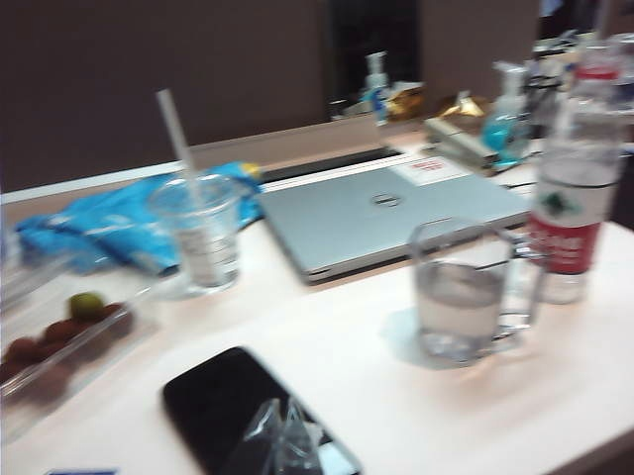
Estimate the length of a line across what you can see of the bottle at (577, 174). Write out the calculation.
Actual size ≈ 22.2 cm
Endpoints: (543, 300), (610, 59)
Size in the image = √((610 − 543)² + (300 − 59)²) = 250 px
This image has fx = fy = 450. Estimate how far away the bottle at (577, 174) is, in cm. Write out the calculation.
Depth = focal length × actual size ÷ size in the image = 450 × 22.2 ÷ 250 = 40.0 cm
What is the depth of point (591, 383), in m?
0.35
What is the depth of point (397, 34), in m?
0.84
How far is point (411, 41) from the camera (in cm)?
85.4
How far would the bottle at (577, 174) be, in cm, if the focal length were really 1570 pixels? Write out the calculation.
Depth = focal length × actual size ÷ size in the image = 1570 × 22.2 ÷ 250 = 139.4 cm
